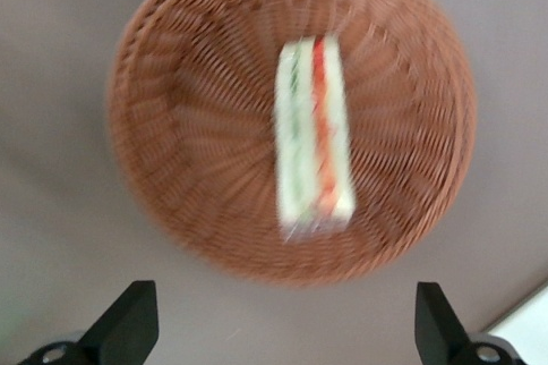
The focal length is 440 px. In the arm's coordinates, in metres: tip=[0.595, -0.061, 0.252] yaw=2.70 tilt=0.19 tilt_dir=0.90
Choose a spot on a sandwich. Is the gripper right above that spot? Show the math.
Sandwich: pixel (314, 143)
Where the gripper would land: (313, 146)
Offset right in the image: about 0.001 m
Offset up in the image: about 0.000 m
Image right, in the arm's axes = (cos(yaw), sin(yaw)) = (cos(2.70), sin(2.70)) = (-0.904, 0.427)
Image up, in the arm's axes = (-sin(yaw), cos(yaw)) = (-0.427, -0.904)
Move = offset right * image right + offset up * image up = 0.001 * (-0.904, 0.427) + 0.000 * (-0.427, -0.904) = (-0.001, 0.000) m
Goal = tip + move = (0.595, -0.061) + (-0.001, 0.000) = (0.594, -0.061) m
Length of the move = sqrt((-0.001)^2 + 0.000^2) = 0.001 m
Lined up (within 0.02 m)? 0.001 < 0.02, so yes
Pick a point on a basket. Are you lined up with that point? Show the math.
Basket: pixel (183, 96)
Where the gripper would land: (313, 146)
Offset right in the image: about -0.120 m
Offset up in the image: about 0.014 m
Image right, in the arm's axes = (cos(yaw), sin(yaw)) = (cos(2.70), sin(2.70)) = (-0.904, 0.427)
Image up, in the arm's axes = (-sin(yaw), cos(yaw)) = (-0.427, -0.904)
Move = offset right * image right + offset up * image up = -0.120 * (-0.904, 0.427) + 0.014 * (-0.427, -0.904) = (0.103, -0.064) m
Goal = tip + move = (0.595, -0.061) + (0.103, -0.064) = (0.698, -0.125) m
Length of the move = sqrt(0.103^2 + (-0.064)^2) = 0.121 m
Lined up (within 0.02 m)? 0.121 >= 0.02, so no
